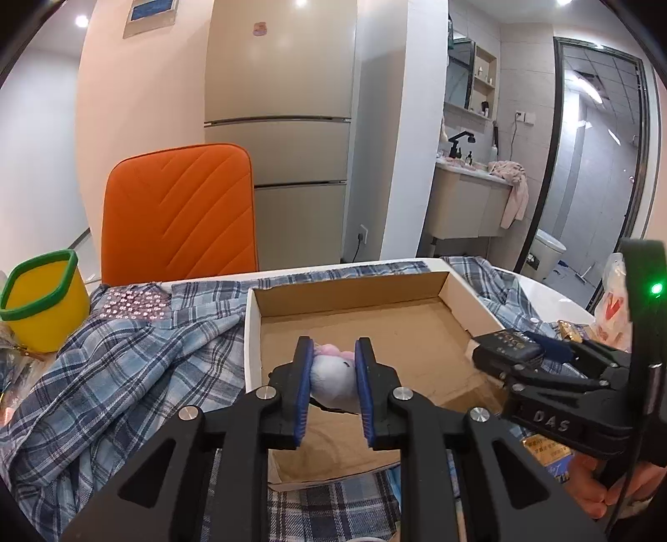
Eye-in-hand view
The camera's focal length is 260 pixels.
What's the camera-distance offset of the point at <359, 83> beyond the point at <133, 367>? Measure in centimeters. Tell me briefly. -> Close to 97.3 cm.
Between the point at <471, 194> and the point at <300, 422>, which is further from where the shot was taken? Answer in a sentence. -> I'd go with the point at <471, 194>.
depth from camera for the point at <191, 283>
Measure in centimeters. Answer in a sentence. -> It's about 30.2 cm away.
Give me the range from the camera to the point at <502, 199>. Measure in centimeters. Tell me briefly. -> Maybe 133.9 cm.
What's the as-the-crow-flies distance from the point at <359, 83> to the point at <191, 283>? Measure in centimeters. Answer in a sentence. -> I'd say 143.6 cm.
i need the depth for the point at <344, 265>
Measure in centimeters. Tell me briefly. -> 39.1 cm from the camera.
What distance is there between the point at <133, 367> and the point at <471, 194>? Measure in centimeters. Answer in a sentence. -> That's roughly 154.5 cm.
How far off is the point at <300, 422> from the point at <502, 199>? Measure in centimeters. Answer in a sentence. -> That's roughly 178.3 cm.
